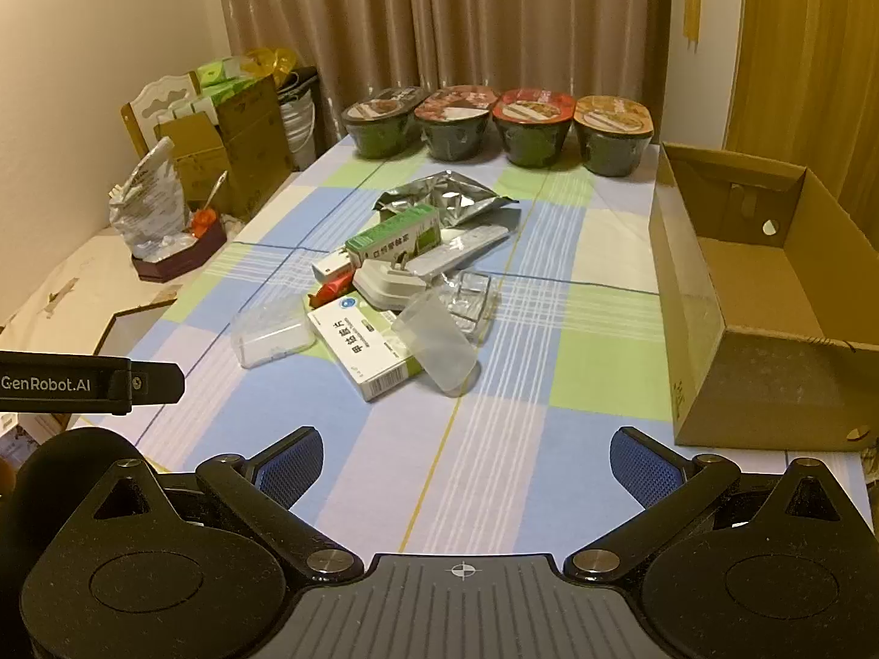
Is the open cardboard box at x=785, y=301's pixel x-coordinate greater than half the image width? Answer: yes
Which direction, left or right, would a camera pan that heads away from the open cardboard box at x=785, y=301? Answer: left
